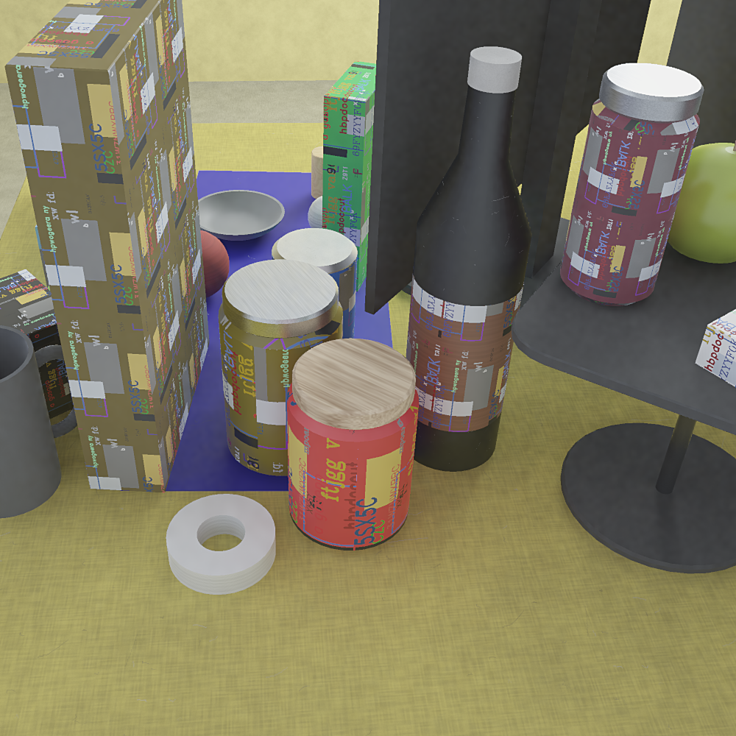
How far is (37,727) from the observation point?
0.515m

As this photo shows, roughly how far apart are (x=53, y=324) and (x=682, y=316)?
44.2 centimetres

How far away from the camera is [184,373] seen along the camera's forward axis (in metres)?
0.704

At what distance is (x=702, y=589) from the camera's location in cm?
61.2

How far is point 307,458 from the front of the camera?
57.9 cm

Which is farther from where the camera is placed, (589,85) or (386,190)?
(589,85)

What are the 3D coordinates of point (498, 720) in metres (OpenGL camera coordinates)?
(0.076, -0.204, -0.530)

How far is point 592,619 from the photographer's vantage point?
1.932 ft

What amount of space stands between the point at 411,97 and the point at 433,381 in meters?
0.193

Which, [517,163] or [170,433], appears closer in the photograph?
[170,433]

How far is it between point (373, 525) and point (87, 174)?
0.927ft

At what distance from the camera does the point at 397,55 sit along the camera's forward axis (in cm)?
56.4

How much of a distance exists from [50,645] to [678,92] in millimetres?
486

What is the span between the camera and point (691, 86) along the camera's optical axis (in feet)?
1.665

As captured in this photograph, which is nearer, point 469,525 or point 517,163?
point 469,525

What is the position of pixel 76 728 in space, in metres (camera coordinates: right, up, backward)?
(-0.164, -0.203, -0.515)

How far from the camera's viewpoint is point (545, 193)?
2.754 feet

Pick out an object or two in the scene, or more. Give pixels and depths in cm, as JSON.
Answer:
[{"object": "jar", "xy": [268, 351], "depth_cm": 60.1}, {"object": "bowl", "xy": [239, 214], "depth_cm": 98.3}]
